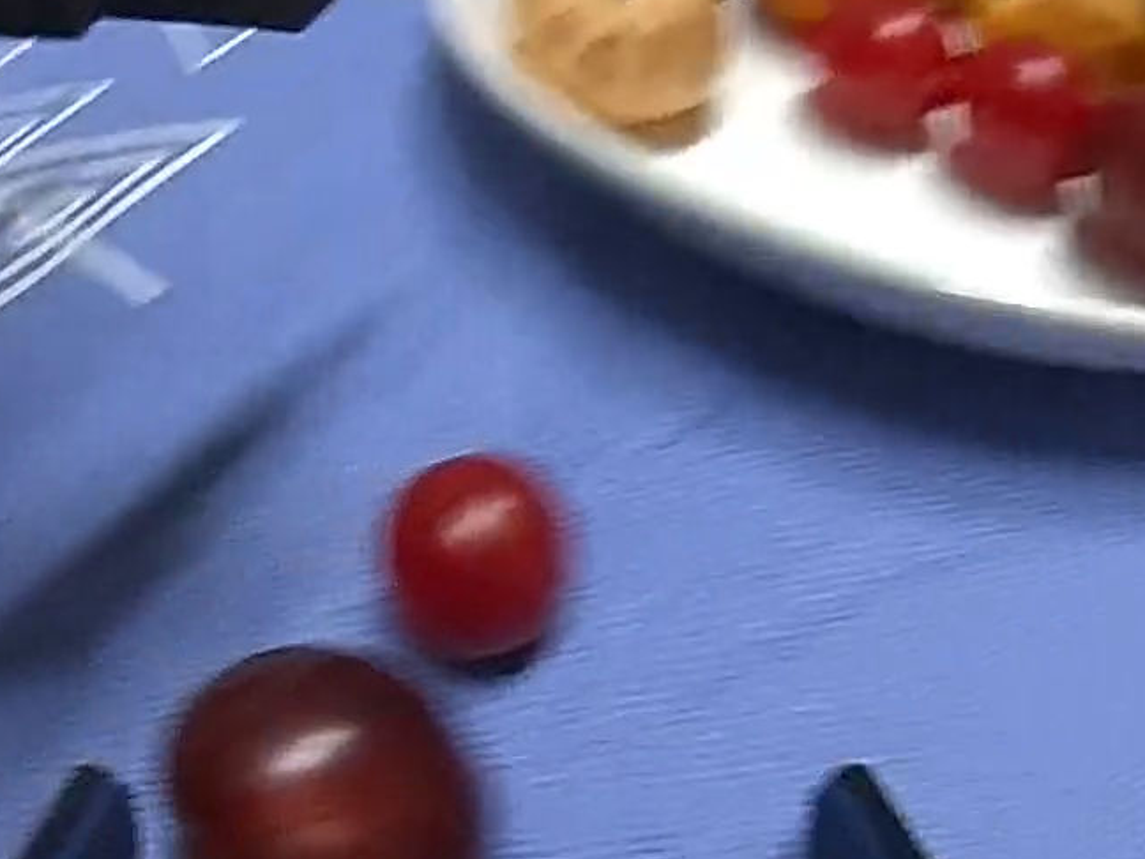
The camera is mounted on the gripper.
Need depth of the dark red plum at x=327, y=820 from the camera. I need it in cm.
10.9 cm
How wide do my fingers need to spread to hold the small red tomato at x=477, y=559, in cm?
2.5 cm
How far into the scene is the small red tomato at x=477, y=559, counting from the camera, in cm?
14.1 cm
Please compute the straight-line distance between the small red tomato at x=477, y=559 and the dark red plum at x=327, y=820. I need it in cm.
4.4 cm
